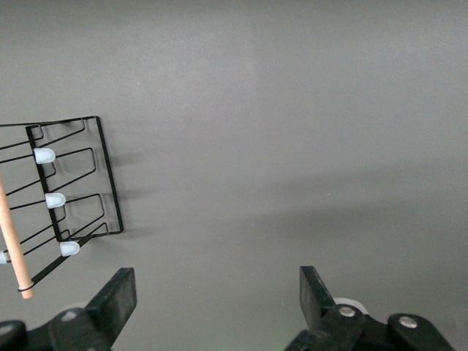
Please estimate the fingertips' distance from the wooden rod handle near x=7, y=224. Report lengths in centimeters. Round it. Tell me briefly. 36cm away.
